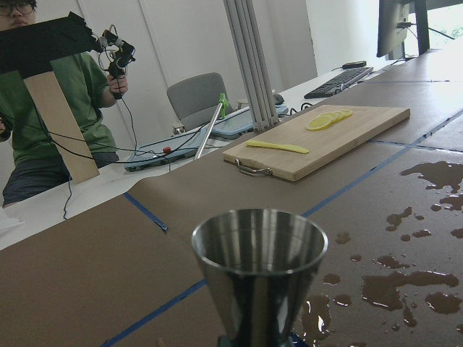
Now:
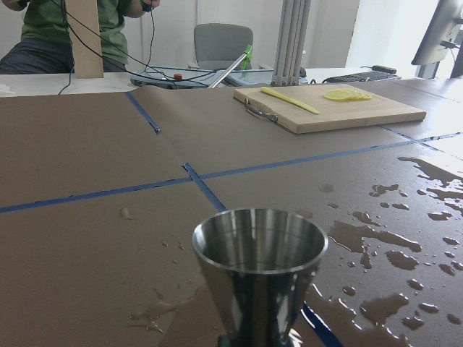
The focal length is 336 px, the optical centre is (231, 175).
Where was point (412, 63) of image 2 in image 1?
[378, 56]
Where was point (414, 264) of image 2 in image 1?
[457, 302]
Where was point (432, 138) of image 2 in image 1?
[425, 136]
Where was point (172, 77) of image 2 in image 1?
[162, 152]
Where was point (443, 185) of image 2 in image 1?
[454, 190]
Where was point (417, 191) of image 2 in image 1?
[431, 207]
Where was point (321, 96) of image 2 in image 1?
[305, 129]
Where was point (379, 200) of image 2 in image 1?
[398, 234]
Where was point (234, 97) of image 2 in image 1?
[225, 160]
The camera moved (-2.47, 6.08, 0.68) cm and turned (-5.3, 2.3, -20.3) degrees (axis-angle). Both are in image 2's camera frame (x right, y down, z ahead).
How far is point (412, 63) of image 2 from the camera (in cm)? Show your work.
In image 1: (378, 56)
Lens distortion: small
Without the rotation = (378, 56) rotated by (5.3, -2.3, 20.3) degrees = (404, 81)
Disparity in y = 81 - 63 = 18 px
Pixels from centre = 81 - 175 = -94 px
Depth = (focal length * move down - pixels from centre * move ahead) / disparity = (336 * 6.08 - (-94) * 0.68) / 18 = (2042.88 - (-63.92)) / 18 = 2106.8 / 18 = 117.0 cm
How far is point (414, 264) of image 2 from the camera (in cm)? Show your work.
In image 1: (457, 302)
Lens distortion: small
Without the rotation = (457, 302) rotated by (5.3, -2.3, 20.3) degrees = (381, 329)
Disparity in y = 329 - 264 = 65 px
Pixels from centre = 329 - 175 = 154 px
Depth = (focal length * move down - pixels from centre * move ahead) / disparity = (336 * 6.08 - 154 * 0.68) / 65 = (2042.88 - 104.72) / 65 = 1938.16 / 65 = 29.8 cm
